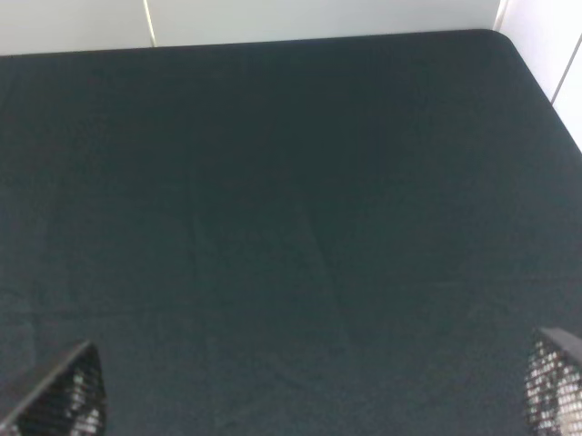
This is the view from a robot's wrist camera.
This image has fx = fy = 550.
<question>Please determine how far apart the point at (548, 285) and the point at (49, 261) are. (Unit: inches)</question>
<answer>14.6 inches</answer>
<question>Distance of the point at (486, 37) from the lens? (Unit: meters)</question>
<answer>0.635 meters</answer>
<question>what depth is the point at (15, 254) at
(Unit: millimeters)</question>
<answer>425 millimeters</answer>
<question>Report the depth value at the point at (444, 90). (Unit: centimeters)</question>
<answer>56.8 centimeters</answer>
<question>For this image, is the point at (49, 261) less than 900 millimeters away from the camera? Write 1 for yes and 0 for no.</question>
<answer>1</answer>
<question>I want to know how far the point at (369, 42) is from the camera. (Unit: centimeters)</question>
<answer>62.8 centimeters</answer>
